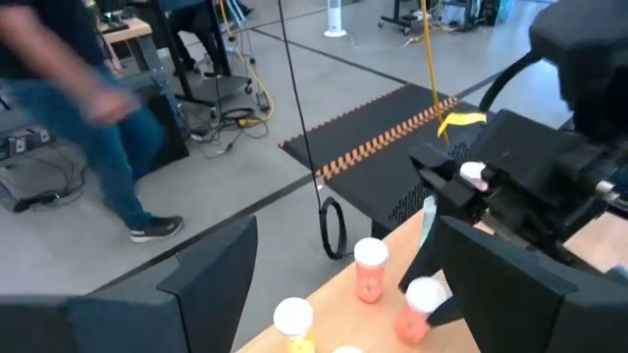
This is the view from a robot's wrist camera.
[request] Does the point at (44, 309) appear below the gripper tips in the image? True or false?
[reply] True
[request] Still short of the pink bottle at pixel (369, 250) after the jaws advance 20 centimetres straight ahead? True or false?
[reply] False
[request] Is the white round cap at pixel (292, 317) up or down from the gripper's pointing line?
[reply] down
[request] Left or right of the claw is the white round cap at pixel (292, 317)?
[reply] left
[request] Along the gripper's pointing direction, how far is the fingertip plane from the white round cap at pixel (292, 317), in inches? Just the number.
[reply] 2.8
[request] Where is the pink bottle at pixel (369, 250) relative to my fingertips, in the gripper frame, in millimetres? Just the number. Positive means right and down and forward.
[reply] [31, 83, 120]
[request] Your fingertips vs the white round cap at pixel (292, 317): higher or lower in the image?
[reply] Higher
